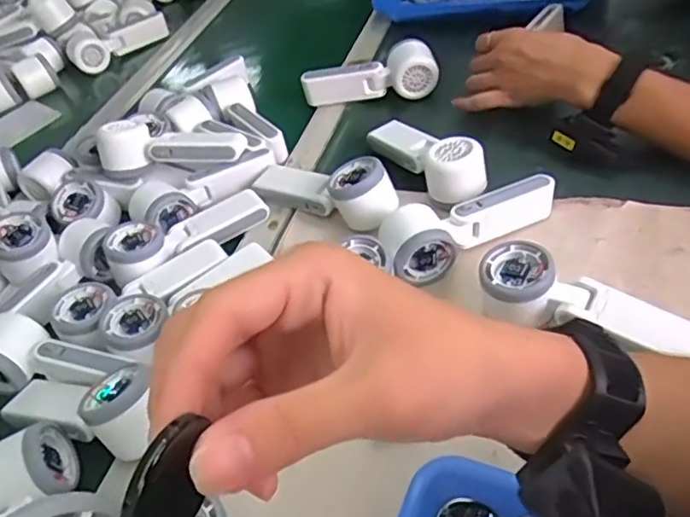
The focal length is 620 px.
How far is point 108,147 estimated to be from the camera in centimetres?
69.0

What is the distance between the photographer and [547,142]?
2.129ft

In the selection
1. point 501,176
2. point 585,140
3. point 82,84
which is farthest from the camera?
point 82,84

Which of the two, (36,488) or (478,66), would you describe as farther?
(478,66)

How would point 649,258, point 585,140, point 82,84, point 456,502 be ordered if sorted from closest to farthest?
point 456,502, point 649,258, point 585,140, point 82,84

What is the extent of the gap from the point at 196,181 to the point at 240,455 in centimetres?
53.2

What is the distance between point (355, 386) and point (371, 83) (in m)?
0.623

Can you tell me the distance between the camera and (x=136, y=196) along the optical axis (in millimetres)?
680

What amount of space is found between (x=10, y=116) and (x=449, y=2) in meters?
0.683

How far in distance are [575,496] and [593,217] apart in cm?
39.6

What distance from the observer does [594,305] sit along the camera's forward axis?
47.3 centimetres

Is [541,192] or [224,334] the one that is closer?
[224,334]

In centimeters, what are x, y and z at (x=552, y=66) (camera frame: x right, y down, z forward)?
(20.8, -19.3, 62.1)

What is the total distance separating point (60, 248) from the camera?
63.7cm

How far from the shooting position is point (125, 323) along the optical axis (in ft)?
1.757

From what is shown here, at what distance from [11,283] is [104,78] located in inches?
19.79

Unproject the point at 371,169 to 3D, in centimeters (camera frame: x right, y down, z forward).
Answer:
(2.6, -8.7, 59.9)

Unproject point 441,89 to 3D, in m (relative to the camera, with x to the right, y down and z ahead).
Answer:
(0.123, -0.215, 0.783)

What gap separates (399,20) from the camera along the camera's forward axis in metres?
0.906

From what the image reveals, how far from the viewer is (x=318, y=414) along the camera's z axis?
186 mm

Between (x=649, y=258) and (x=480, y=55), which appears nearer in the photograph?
(x=649, y=258)

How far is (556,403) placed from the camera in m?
0.252

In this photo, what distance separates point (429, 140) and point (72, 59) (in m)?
0.651
